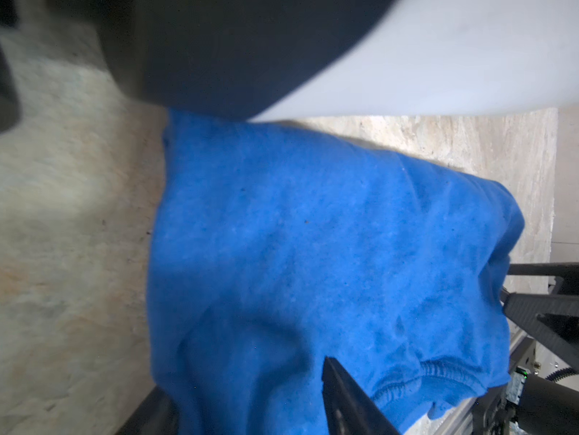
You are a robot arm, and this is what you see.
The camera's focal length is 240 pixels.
Is the spot at pixel <189, 370> nearer to the camera than the spot at pixel <507, 157>, or the other way round?
The spot at pixel <189, 370>.
please estimate depth for the spot at pixel <239, 389>
About 8.3 centimeters.
Estimate the distance that separates the spot at pixel <507, 157> and the spot at pixel <39, 264>.
About 43.6 centimeters.
What's the depth of the spot at pixel <429, 251> in this frame?
About 15.2 centimeters.
Who's farther from the camera here, the spot at pixel <524, 213> or the spot at pixel <39, 264>?
The spot at pixel <524, 213>.
From the camera, how far is the spot at pixel <49, 408>?
About 6.2 centimeters.
